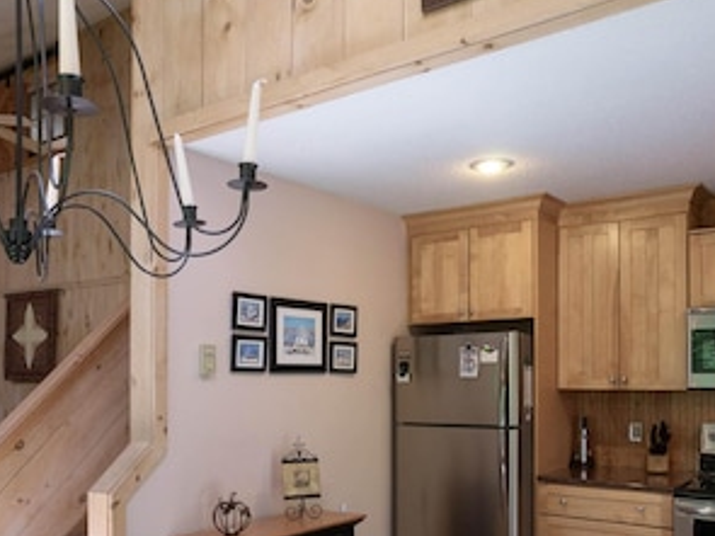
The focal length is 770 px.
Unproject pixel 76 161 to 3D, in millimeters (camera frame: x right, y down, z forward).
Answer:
(-2649, -976, 7376)

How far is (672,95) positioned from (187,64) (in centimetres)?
182

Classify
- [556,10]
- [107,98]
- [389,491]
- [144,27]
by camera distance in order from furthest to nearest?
1. [107,98]
2. [389,491]
3. [144,27]
4. [556,10]

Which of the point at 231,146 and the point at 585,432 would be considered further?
the point at 585,432

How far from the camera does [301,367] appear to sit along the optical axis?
383 cm

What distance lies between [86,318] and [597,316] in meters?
4.65

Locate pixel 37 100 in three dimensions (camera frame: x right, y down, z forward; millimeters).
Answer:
(-574, -294, 1417)

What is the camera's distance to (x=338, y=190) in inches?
161

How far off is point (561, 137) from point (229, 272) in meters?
1.52

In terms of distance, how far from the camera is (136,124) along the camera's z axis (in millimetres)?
3439

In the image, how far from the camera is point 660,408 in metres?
4.30

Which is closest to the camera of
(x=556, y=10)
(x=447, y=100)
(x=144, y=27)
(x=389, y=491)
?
(x=556, y=10)

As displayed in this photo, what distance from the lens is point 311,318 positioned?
392 centimetres

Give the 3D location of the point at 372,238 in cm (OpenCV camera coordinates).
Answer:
(8, -15, 442)

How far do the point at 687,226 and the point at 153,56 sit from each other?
2.73 m

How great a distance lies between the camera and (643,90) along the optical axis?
2.77 meters

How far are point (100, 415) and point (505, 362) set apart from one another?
2134 millimetres

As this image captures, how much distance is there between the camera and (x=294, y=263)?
3.87 meters

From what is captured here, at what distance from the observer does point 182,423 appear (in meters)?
3.21

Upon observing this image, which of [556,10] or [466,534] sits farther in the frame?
[466,534]

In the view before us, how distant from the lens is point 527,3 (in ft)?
7.51

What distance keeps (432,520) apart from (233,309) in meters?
1.68

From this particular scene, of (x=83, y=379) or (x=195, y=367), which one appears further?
(x=83, y=379)
